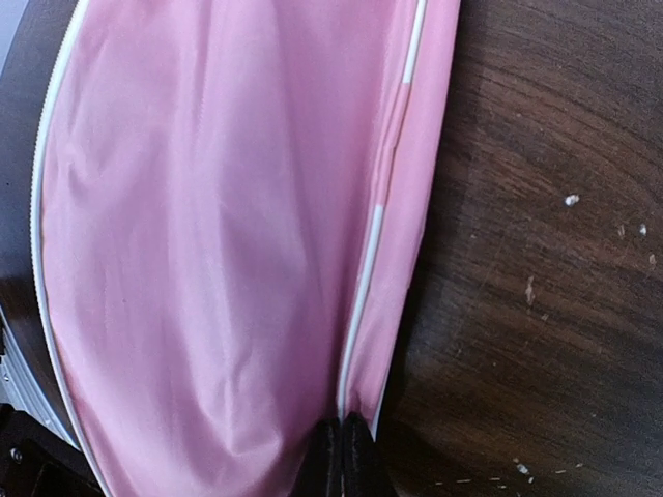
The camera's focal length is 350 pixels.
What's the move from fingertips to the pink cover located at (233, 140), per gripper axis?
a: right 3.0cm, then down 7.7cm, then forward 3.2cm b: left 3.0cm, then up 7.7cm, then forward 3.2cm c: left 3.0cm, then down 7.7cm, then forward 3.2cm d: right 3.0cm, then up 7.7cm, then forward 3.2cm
b

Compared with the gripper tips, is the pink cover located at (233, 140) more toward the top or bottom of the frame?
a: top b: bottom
a

